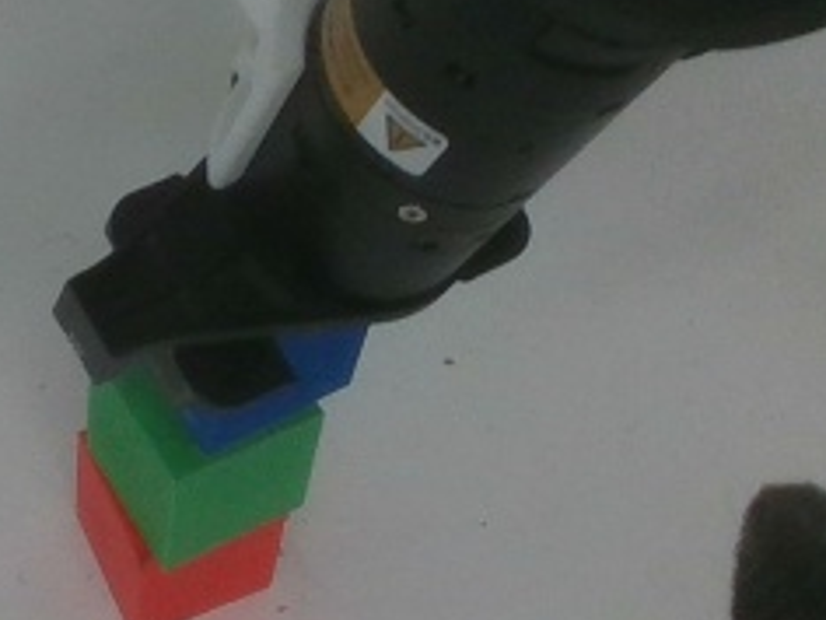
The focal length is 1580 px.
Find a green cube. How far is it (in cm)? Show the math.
Position in the image: (194, 495)
Edges: (91, 453), (300, 500)
Span in pixels = √((300 − 91)² + (500 − 453)²) = 214 px
Actual span ≈ 6.4 cm
Distance from the camera = focal length × actual span / span in pixels = 1580 × 6.4 / 214 = 47.3 cm
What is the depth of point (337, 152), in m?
0.306
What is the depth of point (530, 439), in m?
0.559
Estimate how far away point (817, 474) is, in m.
0.555
